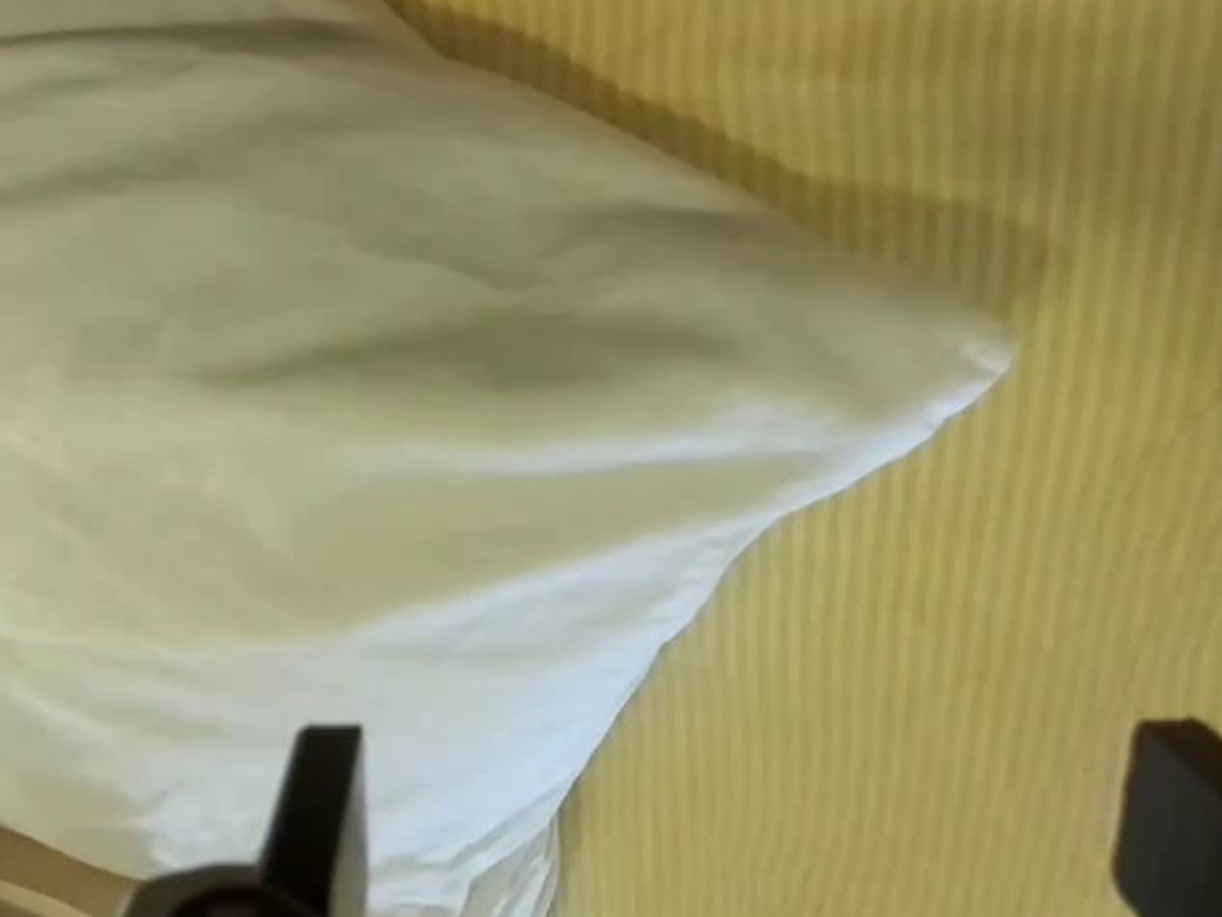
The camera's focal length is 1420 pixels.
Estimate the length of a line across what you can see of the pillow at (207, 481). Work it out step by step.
Physical size ≈ 28.8 cm
Edges: (70, 854), (385, 3)
Size in pixels = √((385 − 70)² + (854 − 3)²) = 907 px
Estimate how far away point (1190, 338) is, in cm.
41.7
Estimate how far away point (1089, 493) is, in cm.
44.9
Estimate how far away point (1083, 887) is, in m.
0.508
